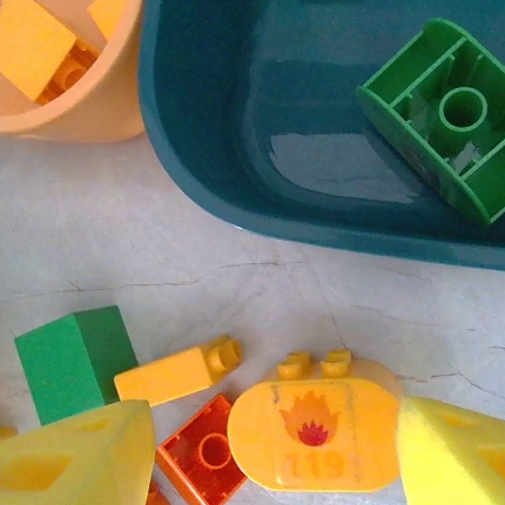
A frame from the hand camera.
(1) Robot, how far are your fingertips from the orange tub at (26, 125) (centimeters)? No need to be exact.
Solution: About 12 cm
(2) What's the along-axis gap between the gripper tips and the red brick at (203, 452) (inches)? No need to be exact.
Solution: About 2 in
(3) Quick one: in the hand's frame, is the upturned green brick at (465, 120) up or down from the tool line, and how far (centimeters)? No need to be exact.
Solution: 5 cm up
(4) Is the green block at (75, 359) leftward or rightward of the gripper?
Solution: Left
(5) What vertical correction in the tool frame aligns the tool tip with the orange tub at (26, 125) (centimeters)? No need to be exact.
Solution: 4 cm up
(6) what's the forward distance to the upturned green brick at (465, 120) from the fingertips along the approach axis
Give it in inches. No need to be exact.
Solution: About 3 in
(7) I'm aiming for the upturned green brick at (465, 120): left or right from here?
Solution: Right
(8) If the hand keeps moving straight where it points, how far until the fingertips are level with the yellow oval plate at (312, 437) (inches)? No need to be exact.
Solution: About 2 in
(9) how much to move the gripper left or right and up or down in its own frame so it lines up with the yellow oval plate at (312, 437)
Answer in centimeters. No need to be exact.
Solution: 1 cm right, then 5 cm down
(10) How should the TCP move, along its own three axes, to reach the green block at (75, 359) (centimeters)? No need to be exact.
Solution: 8 cm left, then 5 cm down, then 7 cm forward
